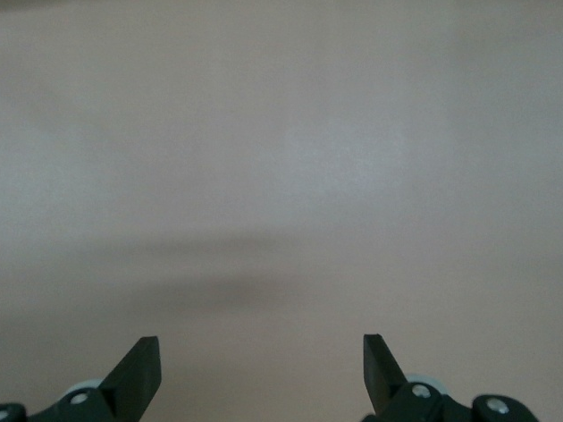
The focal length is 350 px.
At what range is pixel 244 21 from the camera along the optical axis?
0.556 m

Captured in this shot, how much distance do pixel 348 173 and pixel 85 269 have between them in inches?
18.51

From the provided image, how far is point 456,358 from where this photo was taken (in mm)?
586

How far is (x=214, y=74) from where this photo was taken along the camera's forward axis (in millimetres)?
563

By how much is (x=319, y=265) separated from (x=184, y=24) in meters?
0.450

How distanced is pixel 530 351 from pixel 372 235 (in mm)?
342

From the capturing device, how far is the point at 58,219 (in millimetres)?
579

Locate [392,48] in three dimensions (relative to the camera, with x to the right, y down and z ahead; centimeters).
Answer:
(18.0, -26.3, 55.6)

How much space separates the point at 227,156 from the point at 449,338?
48.7 cm

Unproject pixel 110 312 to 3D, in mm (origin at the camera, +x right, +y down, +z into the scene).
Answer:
(-292, 173, 588)

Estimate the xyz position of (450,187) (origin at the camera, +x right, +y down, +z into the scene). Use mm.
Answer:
(281, -39, 569)

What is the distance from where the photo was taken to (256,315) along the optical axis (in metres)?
0.586

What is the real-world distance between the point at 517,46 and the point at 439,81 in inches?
5.43

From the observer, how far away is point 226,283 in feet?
1.914

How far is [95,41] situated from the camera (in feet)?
1.842

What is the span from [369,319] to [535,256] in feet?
0.984

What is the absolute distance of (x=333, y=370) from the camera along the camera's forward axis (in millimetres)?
590

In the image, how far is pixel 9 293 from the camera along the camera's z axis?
58.7cm
